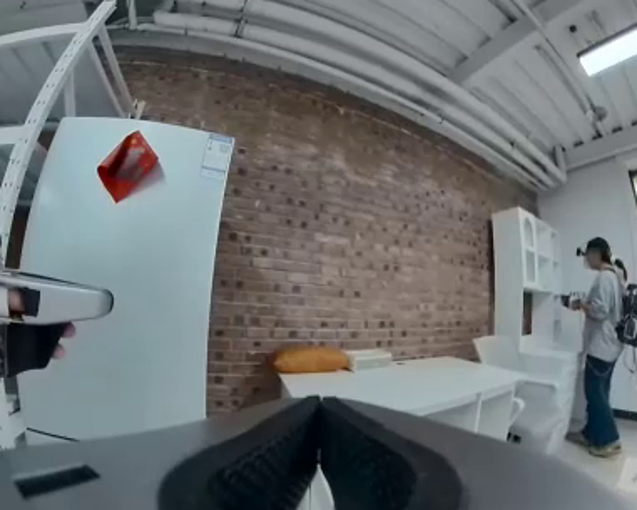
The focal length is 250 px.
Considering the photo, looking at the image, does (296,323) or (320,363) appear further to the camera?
(296,323)

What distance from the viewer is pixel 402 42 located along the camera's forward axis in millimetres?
1481

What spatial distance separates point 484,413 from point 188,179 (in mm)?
1794

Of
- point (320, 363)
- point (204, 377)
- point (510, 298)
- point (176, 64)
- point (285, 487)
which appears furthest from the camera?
point (510, 298)

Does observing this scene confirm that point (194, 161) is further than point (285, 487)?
Yes

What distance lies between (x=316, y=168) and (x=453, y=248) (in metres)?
1.176

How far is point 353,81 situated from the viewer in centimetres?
144.3

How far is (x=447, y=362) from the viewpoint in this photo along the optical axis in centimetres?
140.9

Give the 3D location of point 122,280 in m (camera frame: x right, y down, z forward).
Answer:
(-0.461, 0.053, 0.507)

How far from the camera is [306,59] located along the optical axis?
1.304 meters

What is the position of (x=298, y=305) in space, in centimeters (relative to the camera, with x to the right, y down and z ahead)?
(-10.4, 25.9, 127.4)

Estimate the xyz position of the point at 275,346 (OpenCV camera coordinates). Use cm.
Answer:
(-22.0, 45.9, 119.9)

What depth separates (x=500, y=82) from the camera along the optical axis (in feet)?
5.230

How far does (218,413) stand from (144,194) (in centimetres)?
104.4

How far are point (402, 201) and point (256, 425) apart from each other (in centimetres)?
170.6

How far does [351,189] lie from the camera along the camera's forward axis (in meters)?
1.487

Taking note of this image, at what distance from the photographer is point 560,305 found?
1895 mm

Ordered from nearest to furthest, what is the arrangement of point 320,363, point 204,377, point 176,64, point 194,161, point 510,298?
point 204,377 < point 194,161 < point 320,363 < point 176,64 < point 510,298

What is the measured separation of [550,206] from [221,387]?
3713mm

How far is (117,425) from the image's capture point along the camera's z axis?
44.7 cm

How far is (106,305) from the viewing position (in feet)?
0.581

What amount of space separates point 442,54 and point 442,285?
5.748 feet
